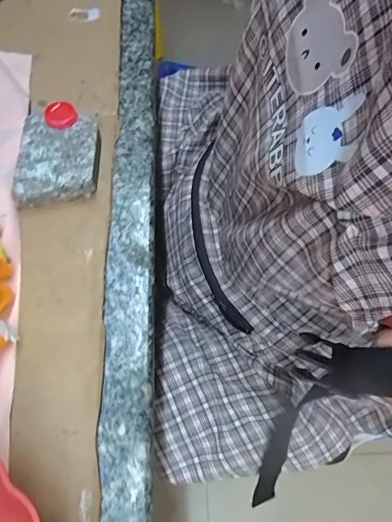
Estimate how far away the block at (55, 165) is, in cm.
29.6
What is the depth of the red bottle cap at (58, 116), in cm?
29.9
